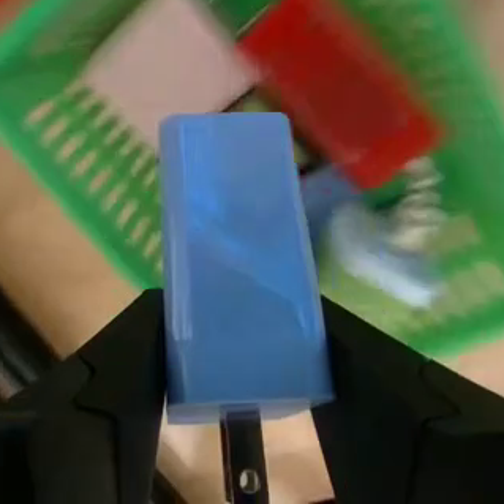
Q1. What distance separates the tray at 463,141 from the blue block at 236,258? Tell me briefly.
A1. Around 9.4 centimetres.

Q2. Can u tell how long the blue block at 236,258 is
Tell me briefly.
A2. Roughly 5.2 centimetres at its longest.

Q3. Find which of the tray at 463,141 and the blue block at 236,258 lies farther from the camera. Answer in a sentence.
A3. The farther one is the tray.

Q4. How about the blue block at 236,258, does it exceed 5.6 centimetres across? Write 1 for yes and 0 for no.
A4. 0

